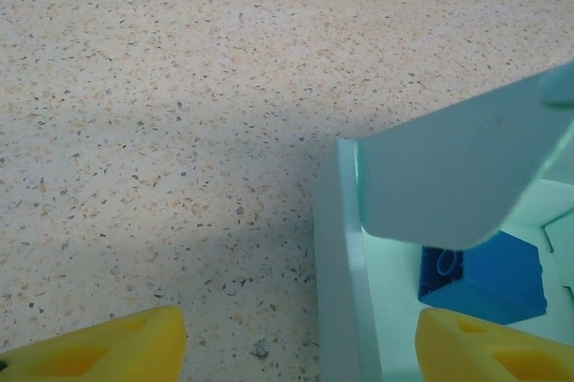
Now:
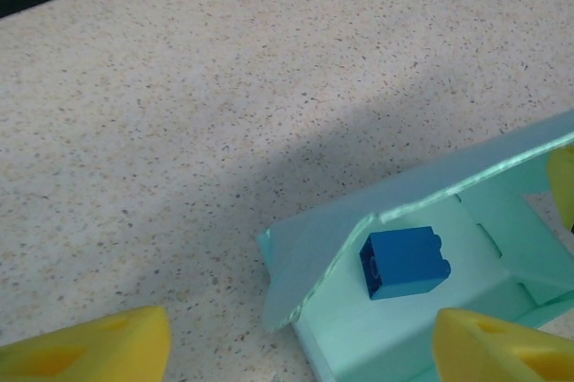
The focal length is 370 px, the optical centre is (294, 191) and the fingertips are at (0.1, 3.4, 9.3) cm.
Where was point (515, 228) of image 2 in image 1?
out of view
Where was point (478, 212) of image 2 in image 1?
[568, 272]
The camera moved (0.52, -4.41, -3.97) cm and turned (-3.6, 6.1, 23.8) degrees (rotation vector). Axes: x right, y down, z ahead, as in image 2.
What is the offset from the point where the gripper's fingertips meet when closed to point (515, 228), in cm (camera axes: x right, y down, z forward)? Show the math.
Match in image 1: out of view, so can't triangulate
Estimated depth ≈ 23.5 cm
Right of the camera ≈ 14.2 cm
Down from the camera ≈ 2.4 cm
Offset = (right, down, depth) − fingertips = (14.2, 2.4, 23.5) − (0.1, 3.4, 9.3) = (14.1, -1.0, 14.2) cm
Would closing now pinch that exact spot? no
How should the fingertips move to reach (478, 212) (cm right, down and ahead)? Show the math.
Match in image 1: (568, 272)
Lens distortion: small
With the camera's turn undone = (568, 272) rotated by (3.6, -6.1, -23.8) degrees = (515, 143)
Shift in y = 143 − 212 = -69 px
Pixels from centre = 143 − 191 = -48 px
Depth = (focal length × move down − pixels from centre × move ahead) / shift = (370 × (-4.41) − (-48) × (-3.97)) / (-69) = (-1631.7 − 190.56) / (-69) = -1822.26 / (-69) = 26.4 cm
Right of the camera = (x − centre x) × depth / focal length = (478 − 294) × 26.4 / 370 = 13.1 cm
Down from the camera = (y − centre y) × depth / focal length = (212 − 191) × 26.4 / 370 = 1.5 cm
Offset = (right, down, depth) − fingertips = (13.1, 1.5, 26.4) − (0.1, 3.4, 9.3) = (13.0, -1.9, 17.1) cm
Would closing now pinch that exact spot? no
